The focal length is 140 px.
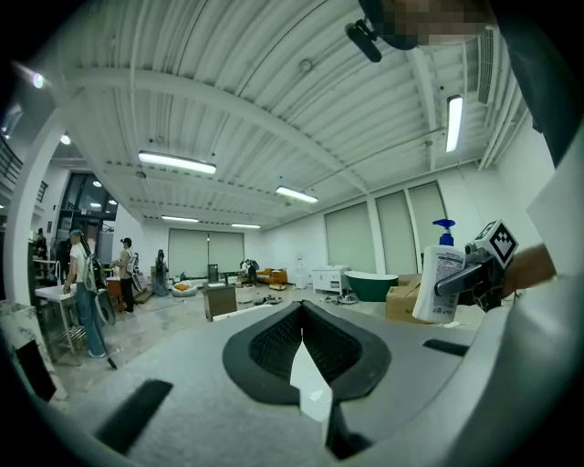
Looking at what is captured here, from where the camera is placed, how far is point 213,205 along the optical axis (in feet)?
12.709

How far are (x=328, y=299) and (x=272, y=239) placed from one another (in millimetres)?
3993

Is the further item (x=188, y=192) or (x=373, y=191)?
(x=373, y=191)

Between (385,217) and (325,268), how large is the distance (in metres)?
2.145

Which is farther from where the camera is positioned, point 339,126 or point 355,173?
point 355,173

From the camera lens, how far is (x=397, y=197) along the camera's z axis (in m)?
2.965

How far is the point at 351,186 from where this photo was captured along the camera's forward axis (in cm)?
333.4

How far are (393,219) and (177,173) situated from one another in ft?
16.195

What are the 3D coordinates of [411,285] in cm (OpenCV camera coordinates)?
(190.0, 85.4, 180.7)

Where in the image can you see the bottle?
(429,290)

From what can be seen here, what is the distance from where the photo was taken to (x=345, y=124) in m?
1.542

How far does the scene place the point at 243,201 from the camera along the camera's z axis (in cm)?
384.7

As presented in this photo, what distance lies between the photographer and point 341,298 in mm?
2913

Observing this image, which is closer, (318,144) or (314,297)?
(318,144)

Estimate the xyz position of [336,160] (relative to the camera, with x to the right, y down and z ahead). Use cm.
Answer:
(73.3, -131.2, 227.8)

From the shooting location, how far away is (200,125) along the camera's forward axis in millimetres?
1292

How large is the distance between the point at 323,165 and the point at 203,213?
408.8 centimetres

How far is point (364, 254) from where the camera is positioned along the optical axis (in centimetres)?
357.1
